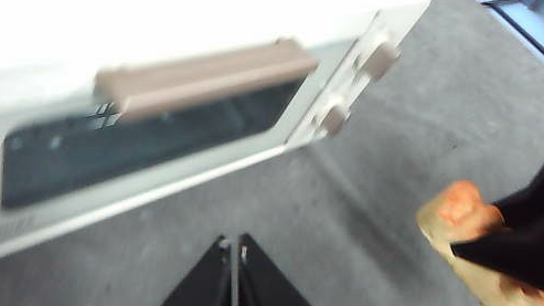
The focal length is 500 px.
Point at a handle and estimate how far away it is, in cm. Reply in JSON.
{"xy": [204, 76], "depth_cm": 26.7}
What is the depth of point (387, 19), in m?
0.386
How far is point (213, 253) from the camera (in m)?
0.104
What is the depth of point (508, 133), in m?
0.699
